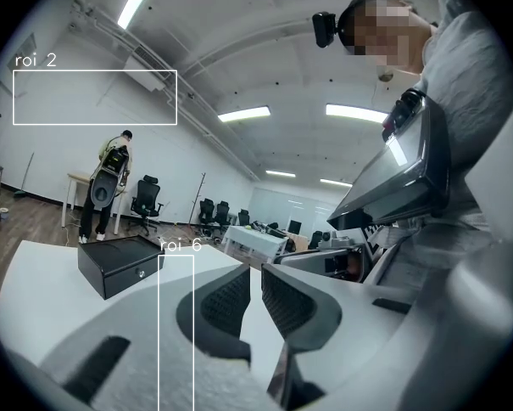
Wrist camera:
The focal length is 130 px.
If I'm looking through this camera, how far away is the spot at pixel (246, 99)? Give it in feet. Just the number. 8.4
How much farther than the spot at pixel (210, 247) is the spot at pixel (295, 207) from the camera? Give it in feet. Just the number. 15.6
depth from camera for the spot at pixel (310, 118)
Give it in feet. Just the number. 8.6
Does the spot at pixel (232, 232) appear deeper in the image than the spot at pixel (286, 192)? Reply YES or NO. NO
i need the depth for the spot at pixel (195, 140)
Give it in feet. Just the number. 10.6
